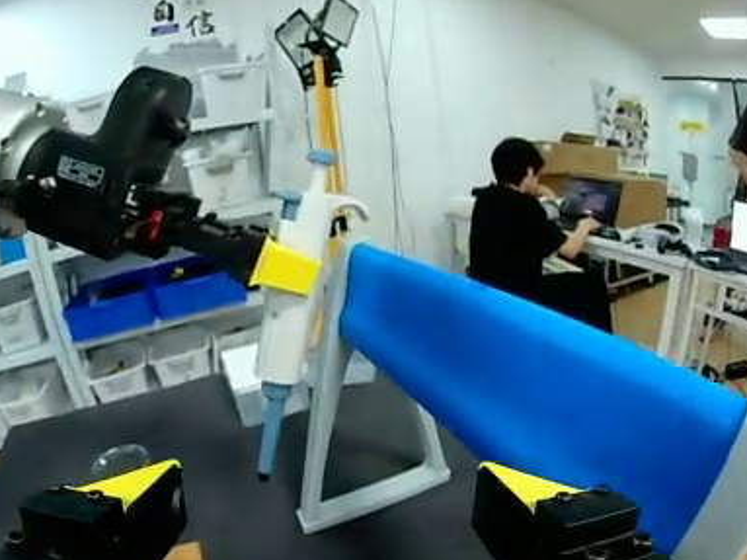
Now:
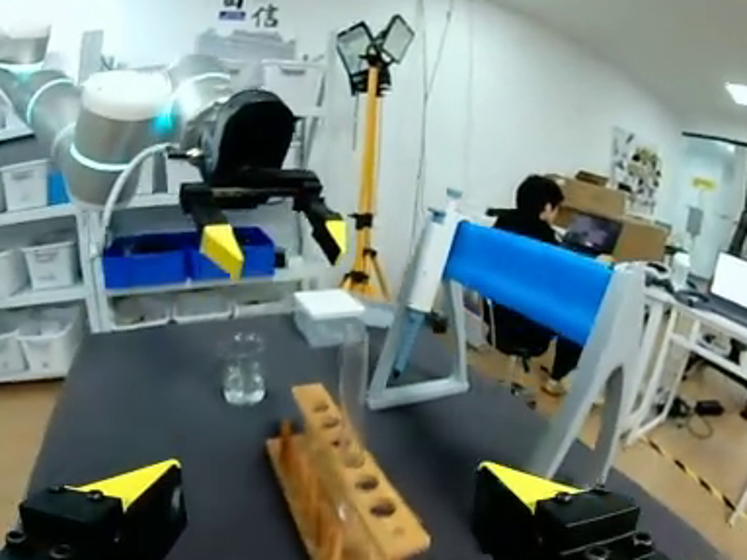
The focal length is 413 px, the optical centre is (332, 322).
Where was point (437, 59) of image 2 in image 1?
[392, 37]
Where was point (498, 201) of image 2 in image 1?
[479, 179]
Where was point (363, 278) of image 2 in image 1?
hidden
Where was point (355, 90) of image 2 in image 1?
[306, 84]
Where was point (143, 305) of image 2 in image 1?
[120, 351]
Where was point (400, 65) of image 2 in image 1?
[349, 48]
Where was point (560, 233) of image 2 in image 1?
[555, 203]
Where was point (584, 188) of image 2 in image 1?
[571, 150]
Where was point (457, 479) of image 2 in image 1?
out of view
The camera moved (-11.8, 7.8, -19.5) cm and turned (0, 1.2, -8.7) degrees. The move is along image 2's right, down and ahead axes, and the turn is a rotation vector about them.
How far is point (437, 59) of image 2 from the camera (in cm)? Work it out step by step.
Match in image 1: (392, 37)
Lens distortion: too large to triangulate
Depth by eye ≈ 239.7 cm
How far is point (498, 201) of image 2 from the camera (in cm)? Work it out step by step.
Match in image 1: (479, 179)
Lens distortion: too large to triangulate
Depth by eye ≈ 297.9 cm
